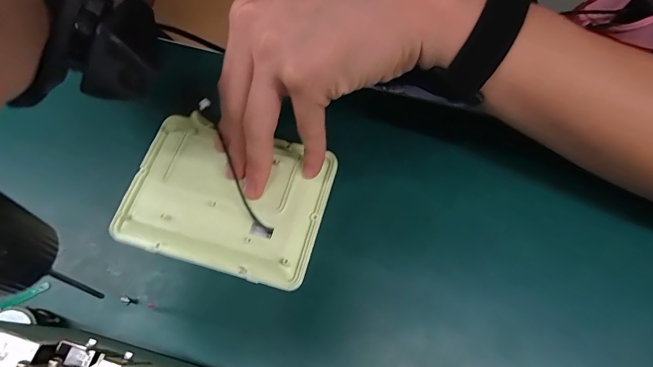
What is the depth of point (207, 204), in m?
0.257
